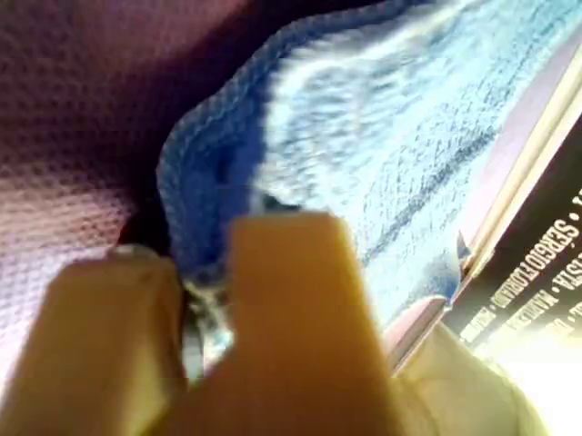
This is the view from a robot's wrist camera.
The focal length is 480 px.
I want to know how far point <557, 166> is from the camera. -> 486 millimetres
